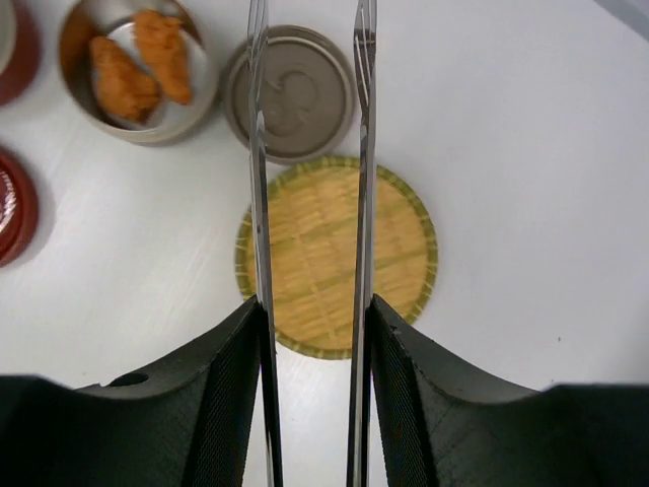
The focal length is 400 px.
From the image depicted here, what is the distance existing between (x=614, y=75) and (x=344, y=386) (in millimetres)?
400

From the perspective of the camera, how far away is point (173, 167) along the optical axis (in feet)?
1.144

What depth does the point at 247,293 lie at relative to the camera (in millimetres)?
342

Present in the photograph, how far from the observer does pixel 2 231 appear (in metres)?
0.325

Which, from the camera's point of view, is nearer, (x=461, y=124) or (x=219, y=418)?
(x=219, y=418)

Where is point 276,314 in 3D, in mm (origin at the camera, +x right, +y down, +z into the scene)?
(-42, 59, 350)

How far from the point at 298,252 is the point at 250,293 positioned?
0.181 ft

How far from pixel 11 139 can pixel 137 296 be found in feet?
0.555

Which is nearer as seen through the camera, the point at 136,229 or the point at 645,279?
the point at 136,229

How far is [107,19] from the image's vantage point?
31.4 cm

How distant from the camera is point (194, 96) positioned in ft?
1.108

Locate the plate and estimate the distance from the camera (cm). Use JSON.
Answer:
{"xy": [406, 244], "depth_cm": 36.0}

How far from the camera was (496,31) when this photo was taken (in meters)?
0.369

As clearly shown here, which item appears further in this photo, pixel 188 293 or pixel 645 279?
pixel 645 279

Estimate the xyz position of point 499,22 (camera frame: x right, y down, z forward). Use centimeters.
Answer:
(16.5, -21.1, 36.9)

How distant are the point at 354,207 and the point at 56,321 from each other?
283mm

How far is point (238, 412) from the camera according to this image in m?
0.094

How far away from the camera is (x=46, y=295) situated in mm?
345
